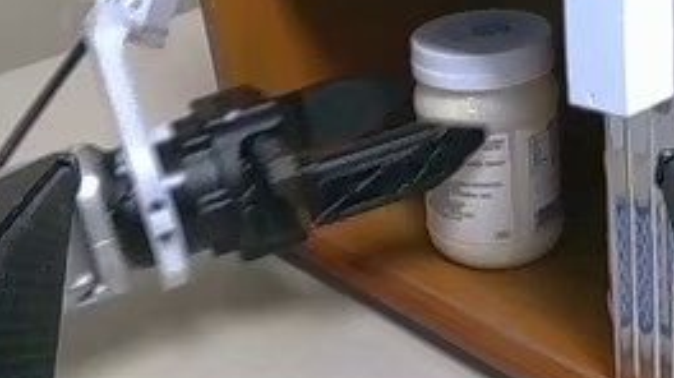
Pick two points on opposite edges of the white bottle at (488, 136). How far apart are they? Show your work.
Actual size: about 9.9 cm
Edges: (480, 11), (497, 266)
Apparent size = sqrt((497 - 480)^2 + (266 - 11)^2) = 256 px
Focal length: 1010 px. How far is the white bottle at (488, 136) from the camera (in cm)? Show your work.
Distance from the camera = focal length * actual size / apparent size = 1010 * 9.9 / 256 = 39.1 cm
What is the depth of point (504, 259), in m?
0.387
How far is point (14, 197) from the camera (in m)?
0.096
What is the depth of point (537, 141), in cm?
37.2
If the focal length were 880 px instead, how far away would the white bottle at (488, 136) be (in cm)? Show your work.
Distance from the camera = focal length * actual size / apparent size = 880 * 9.9 / 256 = 34.0 cm
